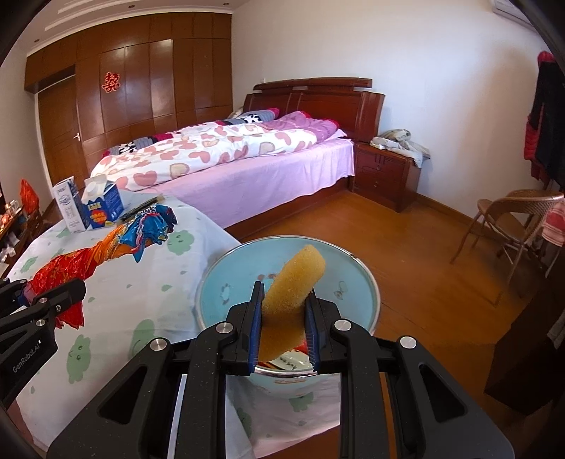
Is the yellow sponge at (295, 282) less than 0.2m from the camera? Reply YES or NO.
=> YES
Say the depth of the bin at (219, 293).
=> Depth: 0.30m.
Distance of the spot at (334, 69) from the lens?
=> That's 1.83m.
